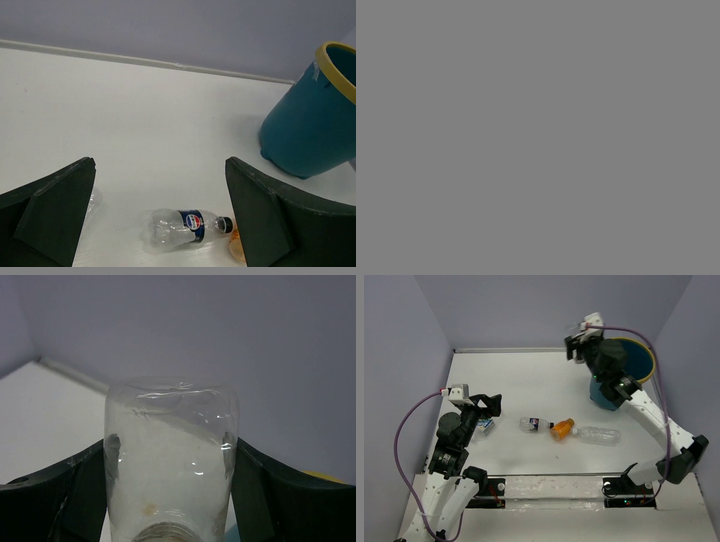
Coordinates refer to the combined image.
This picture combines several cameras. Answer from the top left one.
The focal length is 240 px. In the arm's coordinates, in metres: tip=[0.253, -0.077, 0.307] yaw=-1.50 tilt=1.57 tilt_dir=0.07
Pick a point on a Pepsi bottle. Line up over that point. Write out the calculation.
Pepsi bottle: pixel (186, 226)
Where the gripper would land: (107, 258)
Gap right in the picture: about 0.116 m
Gap up in the picture: about 0.046 m
Picture right, in the arm's axes = (cos(yaw), sin(yaw)) = (cos(-1.50), sin(-1.50)) = (0.071, -0.997)
Picture up, in the arm's axes = (-sin(yaw), cos(yaw)) = (0.997, 0.071)
Move = gap right * picture right + gap up * picture up = 0.116 * (0.071, -0.997) + 0.046 * (0.997, 0.071) = (0.054, -0.112) m
Goal = tip + move = (0.253, -0.077) + (0.054, -0.112) = (0.307, -0.189) m
Distance to move = sqrt(0.054^2 + (-0.112)^2) = 0.124 m
Lined up to begin with (within 0.02 m)? 0.124 >= 0.02, so no
